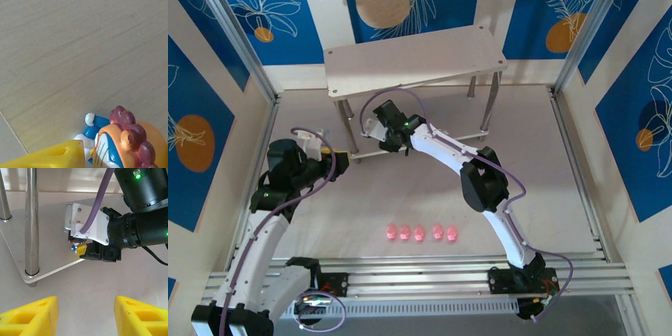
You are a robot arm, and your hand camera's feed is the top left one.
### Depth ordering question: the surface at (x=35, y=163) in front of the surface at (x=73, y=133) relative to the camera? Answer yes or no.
Yes.

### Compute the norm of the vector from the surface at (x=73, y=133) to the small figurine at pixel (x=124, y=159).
3.8 cm.

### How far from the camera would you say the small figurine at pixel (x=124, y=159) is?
7.7 cm.

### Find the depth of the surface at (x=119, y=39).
11.5 cm.

